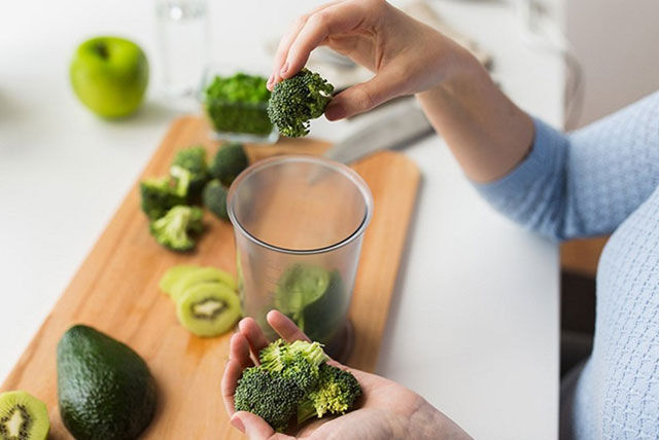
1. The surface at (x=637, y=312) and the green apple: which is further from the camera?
green apple
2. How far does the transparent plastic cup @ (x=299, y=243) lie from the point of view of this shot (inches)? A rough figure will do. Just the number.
33
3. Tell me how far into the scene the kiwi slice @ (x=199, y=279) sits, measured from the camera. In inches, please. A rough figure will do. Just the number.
33
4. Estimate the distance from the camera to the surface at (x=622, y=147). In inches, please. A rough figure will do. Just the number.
32
